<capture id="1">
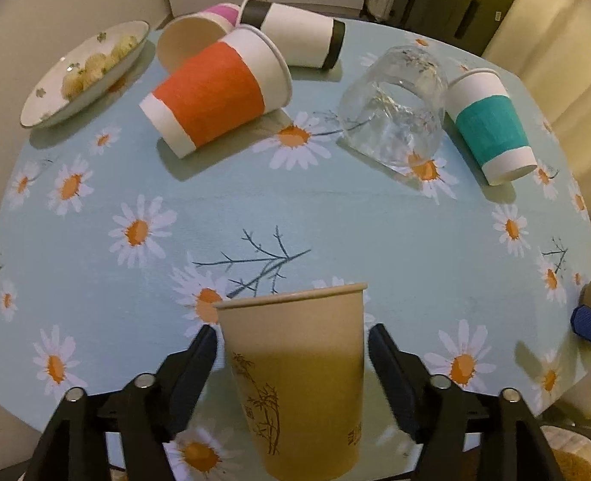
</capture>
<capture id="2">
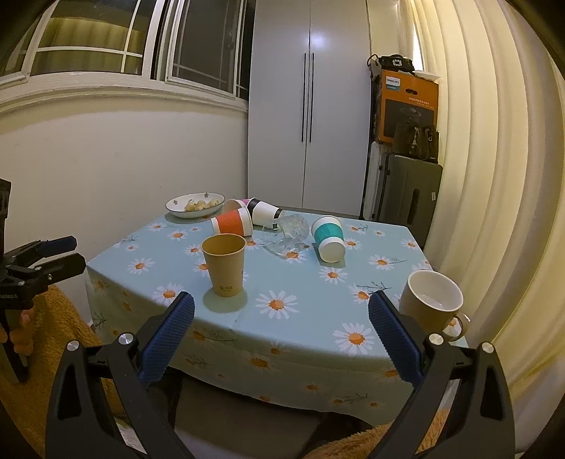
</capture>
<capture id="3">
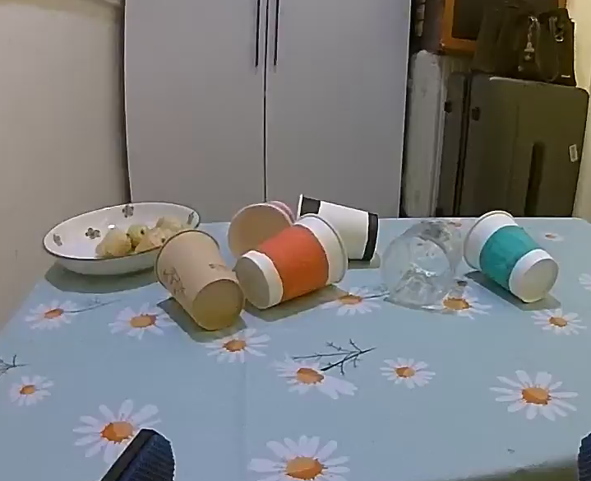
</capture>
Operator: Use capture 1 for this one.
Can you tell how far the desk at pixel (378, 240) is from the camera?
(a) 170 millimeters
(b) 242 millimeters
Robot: a
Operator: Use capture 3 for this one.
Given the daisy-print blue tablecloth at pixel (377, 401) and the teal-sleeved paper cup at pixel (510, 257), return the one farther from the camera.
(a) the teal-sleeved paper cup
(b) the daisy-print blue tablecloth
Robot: a
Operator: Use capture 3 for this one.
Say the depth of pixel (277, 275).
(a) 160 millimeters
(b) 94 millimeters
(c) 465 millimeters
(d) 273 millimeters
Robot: c
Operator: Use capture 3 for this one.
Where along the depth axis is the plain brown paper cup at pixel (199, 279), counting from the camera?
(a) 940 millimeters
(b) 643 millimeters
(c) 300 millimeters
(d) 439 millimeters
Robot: d
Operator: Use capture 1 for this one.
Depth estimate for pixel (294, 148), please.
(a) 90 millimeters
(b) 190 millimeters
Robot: b
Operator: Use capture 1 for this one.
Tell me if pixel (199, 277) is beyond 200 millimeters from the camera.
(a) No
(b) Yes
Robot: a
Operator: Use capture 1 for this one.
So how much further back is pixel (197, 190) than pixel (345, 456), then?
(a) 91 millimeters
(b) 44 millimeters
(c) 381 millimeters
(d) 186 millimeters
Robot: a
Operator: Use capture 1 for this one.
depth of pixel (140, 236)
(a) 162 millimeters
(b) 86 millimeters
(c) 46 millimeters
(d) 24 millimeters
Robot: a
